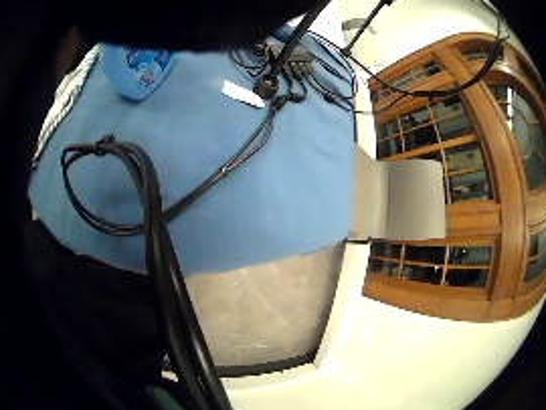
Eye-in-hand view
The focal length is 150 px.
The z-distance from the camera to the surface at 298,178 is 198 mm.
The depth at the surface at 290,158 is 196 mm.
The actual distance between the surface at 284,231 and the surface at 298,178 is close to 71 mm.
For the surface at 221,231 versus the surface at 267,150, closer to the camera is the surface at 221,231.
Of the surface at 282,164 and the surface at 225,267, the one in front from the camera's view is the surface at 225,267.
The Euclidean distance from the surface at 221,231 to the surface at 290,158 measures 124 mm.
